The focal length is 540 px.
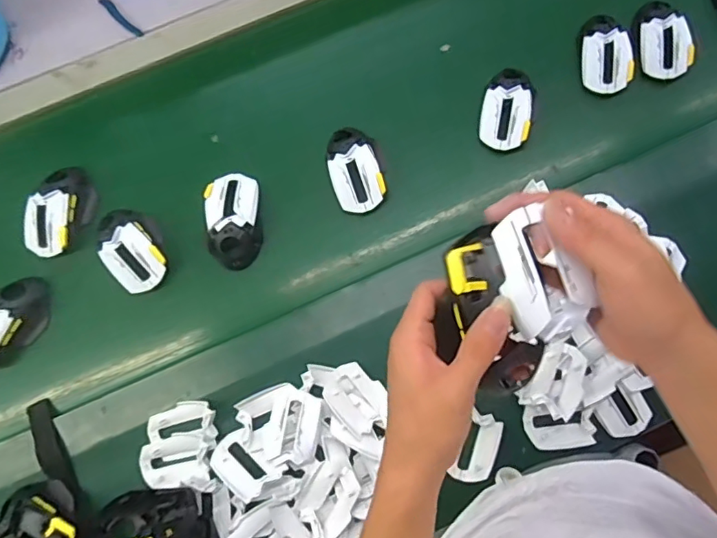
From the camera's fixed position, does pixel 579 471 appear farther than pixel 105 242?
No

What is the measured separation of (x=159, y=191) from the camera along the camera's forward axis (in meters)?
0.74

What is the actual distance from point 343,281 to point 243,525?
288 millimetres

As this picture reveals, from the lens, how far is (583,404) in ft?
1.95

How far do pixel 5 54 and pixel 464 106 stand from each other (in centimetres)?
63.9

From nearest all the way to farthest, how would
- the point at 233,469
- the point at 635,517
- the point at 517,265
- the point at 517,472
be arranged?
the point at 517,265 < the point at 635,517 < the point at 517,472 < the point at 233,469

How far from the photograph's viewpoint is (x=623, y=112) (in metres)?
0.67

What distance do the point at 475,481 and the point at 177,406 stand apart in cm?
35.2

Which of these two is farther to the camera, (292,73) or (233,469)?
(292,73)

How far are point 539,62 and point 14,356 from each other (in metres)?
0.76

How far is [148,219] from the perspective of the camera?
728mm

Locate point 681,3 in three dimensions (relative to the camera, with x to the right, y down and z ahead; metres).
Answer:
(0.441, -0.363, 0.683)

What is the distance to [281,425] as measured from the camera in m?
0.63

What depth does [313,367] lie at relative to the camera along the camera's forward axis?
64.8 cm

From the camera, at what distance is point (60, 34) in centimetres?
79.6

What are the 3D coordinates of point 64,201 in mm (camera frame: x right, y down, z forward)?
(-362, -85, 714)

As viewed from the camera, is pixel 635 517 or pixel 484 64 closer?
pixel 635 517

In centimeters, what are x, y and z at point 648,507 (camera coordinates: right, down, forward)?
(24.3, 19.9, 43.8)

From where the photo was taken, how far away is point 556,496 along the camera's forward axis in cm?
46.7

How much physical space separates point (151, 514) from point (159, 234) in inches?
13.07

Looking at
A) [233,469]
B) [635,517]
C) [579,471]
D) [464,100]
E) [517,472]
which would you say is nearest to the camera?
[635,517]

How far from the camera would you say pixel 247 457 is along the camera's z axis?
0.65 m

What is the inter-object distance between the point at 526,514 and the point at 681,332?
0.23 m
